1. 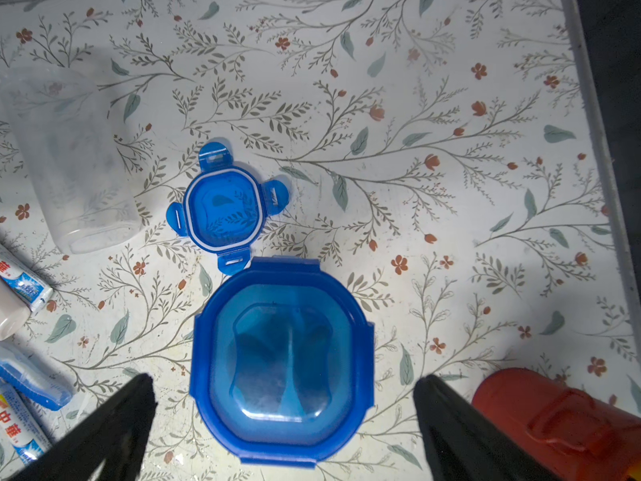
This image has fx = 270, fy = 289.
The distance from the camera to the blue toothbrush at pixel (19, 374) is 22.7 cm.
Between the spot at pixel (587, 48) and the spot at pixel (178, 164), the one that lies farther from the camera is the spot at pixel (587, 48).
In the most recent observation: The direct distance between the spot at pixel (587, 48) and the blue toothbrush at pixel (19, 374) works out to 68.4 cm.
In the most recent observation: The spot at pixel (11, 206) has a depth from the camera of 25.3 cm.
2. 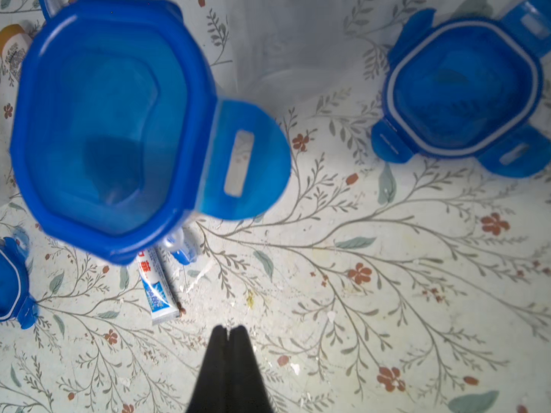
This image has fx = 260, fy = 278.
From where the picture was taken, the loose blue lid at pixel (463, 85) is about 19.9 cm away.
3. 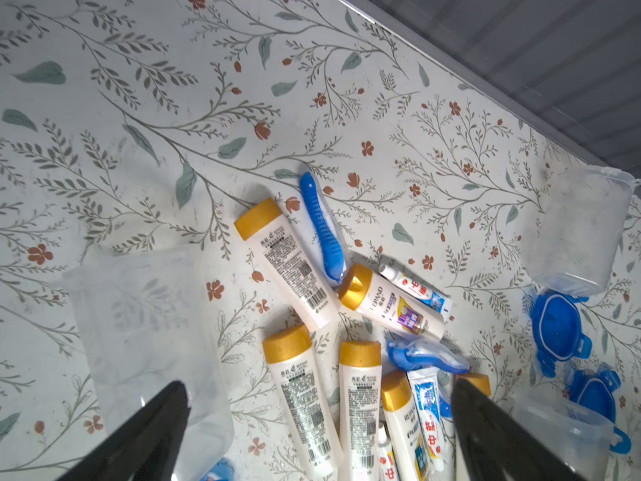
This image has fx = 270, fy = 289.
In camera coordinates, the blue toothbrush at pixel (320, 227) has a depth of 26.8 cm.
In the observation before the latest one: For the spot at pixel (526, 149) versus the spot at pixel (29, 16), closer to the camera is the spot at pixel (526, 149).
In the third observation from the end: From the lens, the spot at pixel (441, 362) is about 28.4 cm away.
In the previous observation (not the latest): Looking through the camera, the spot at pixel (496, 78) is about 19.7 cm away.
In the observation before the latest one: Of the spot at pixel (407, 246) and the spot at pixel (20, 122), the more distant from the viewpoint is the spot at pixel (407, 246).
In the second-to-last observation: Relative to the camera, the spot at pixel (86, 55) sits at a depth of 7.7 cm.
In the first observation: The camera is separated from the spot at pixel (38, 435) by 22.8 cm.
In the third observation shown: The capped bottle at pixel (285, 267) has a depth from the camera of 23.8 cm.
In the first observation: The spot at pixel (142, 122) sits 27.8 cm from the camera.
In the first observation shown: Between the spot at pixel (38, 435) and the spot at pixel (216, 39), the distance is 42.4 cm.
